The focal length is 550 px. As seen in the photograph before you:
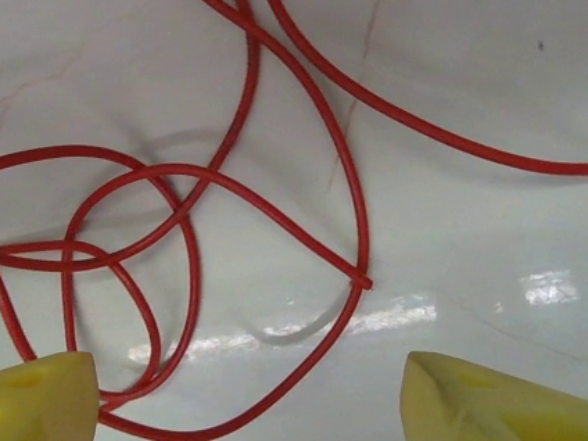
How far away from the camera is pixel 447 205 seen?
0.507 ft

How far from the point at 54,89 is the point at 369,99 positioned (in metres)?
0.093

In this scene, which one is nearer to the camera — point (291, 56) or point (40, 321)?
point (291, 56)

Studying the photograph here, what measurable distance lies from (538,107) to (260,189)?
7.7cm

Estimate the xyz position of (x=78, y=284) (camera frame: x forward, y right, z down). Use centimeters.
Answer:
(17.7, -7.2, 2.1)

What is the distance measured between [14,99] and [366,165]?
10.8 centimetres

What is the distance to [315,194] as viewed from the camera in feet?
0.517

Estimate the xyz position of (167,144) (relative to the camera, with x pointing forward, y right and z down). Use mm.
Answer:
(158, -38, -22)

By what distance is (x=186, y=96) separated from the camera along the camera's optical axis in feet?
0.500

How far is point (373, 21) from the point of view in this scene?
0.141 metres

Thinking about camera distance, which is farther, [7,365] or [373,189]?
[7,365]

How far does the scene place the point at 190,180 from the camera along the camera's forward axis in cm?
16.1

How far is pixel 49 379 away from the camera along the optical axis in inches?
3.07

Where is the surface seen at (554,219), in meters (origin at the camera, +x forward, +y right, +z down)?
(0.153, 0.069, 0.000)

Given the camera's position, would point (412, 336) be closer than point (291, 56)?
No

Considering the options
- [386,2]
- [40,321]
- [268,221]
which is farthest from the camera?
[40,321]

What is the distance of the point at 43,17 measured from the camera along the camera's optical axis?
0.149 m

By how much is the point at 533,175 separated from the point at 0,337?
0.590ft

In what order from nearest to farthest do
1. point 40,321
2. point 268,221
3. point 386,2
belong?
point 386,2 → point 268,221 → point 40,321

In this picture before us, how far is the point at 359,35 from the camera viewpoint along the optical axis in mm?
142

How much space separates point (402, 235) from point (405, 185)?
0.58 inches

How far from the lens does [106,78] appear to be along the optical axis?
153mm

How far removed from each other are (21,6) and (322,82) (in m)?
0.091
